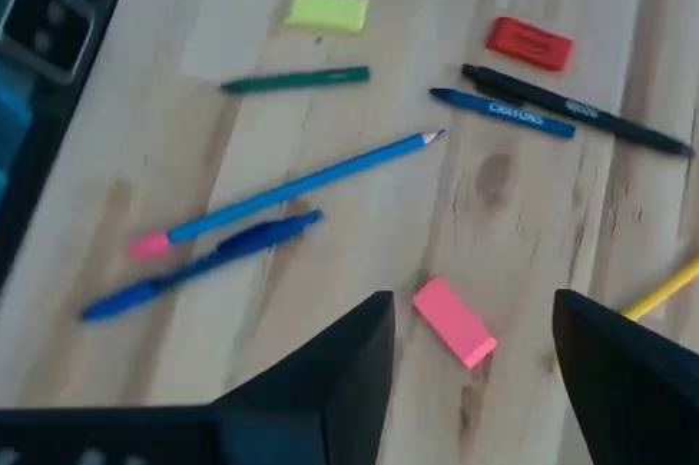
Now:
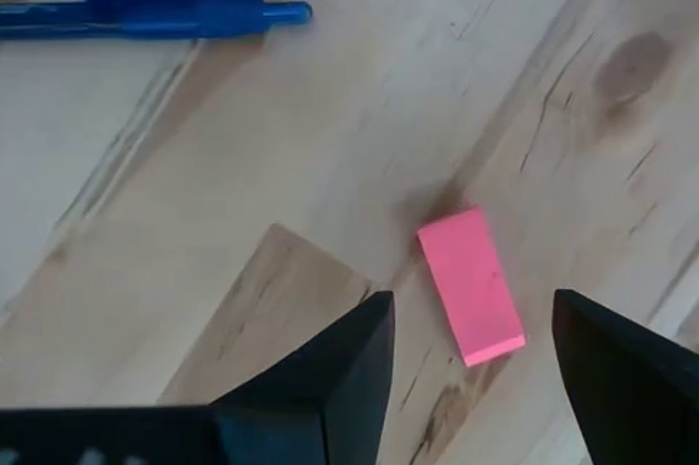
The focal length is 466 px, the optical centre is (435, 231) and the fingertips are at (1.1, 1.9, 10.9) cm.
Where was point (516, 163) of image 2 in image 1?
[451, 245]
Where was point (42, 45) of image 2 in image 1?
[199, 277]
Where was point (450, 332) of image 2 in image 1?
[452, 352]
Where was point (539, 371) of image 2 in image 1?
[517, 361]
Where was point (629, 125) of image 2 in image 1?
[503, 203]
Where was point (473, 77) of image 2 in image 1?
[411, 210]
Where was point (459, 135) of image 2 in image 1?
[416, 242]
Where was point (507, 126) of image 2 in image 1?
[439, 228]
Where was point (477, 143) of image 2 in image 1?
[427, 243]
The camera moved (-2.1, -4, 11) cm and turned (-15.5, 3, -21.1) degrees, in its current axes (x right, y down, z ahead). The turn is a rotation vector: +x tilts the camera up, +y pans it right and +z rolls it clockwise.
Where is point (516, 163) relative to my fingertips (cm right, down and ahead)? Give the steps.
Match in image 1: (451, 245)
Lens distortion: small
Corrected for the turn = (451, 245) rotated by (15.5, -3, 21.1) degrees = (444, 120)
Parallax in x = 444 - 516 = -72 px
Pixels from centre = 444 - 435 = 9 px
Depth = (focal length * move right - pixels from centre * move ahead) / parallax = (466 * (-2.1) - 9 * 11) / (-72) = (-978.6 - 99) / (-72) = -1077.6 / (-72) = 15.0 cm
Right of the camera = (x - centre x) * depth / focal length = (516 - 435) * 15.0 / 466 = 2.6 cm
Down from the camera = (y - centre y) * depth / focal length = (163 - 231) * 15.0 / 466 = -2.2 cm
From the fingertips = (right, down, depth) - fingertips = (2.6, -2.2, 15.0) - (1.1, 1.9, 10.9) = (1.5, -4.1, 4.1) cm
Between the fingers? no
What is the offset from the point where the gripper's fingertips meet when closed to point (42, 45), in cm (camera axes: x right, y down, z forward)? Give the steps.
Match in image 1: (199, 277)
Lens distortion: small
Corrected for the turn = (199, 277) rotated by (15.5, -3, 21.1) degrees = (182, 53)
Parallax in x = 182 - 42 = 140 px
Pixels from centre = 182 - 435 = -253 px
Depth = (focal length * move right - pixels from centre * move ahead) / parallax = (466 * (-2.1) - (-253) * 11) / 140 = (-978.6 - (-2783)) / 140 = 1804.4 / 140 = 12.9 cm
Right of the camera = (x - centre x) * depth / focal length = (42 - 435) * 12.9 / 466 = -10.9 cm
Down from the camera = (y - centre y) * depth / focal length = (45 - 231) * 12.9 / 466 = -5.1 cm
From the fingertips = (right, down, depth) - fingertips = (-10.9, -5.1, 12.9) - (1.1, 1.9, 10.9) = (-12.0, -7.0, 2.0) cm
Between the fingers? no
